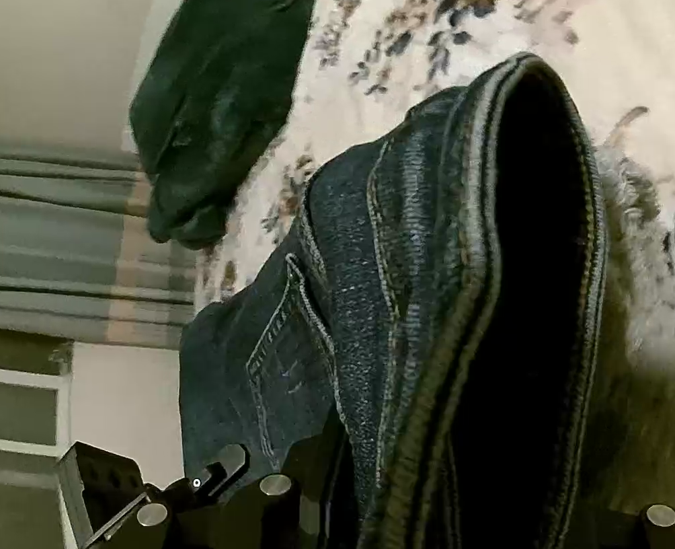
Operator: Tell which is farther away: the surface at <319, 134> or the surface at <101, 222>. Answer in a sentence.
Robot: The surface at <101, 222> is the farther one.
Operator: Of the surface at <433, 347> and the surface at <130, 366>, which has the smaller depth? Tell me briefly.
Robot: The surface at <433, 347>, by the look of it.
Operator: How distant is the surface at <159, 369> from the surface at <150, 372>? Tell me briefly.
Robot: Just about 0.04 m.
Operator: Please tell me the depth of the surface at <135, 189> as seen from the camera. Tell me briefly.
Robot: Approximately 1.82 m.
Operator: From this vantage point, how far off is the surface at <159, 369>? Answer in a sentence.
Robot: The surface at <159, 369> sits about 1.63 m away.
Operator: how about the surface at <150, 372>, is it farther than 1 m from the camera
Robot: yes
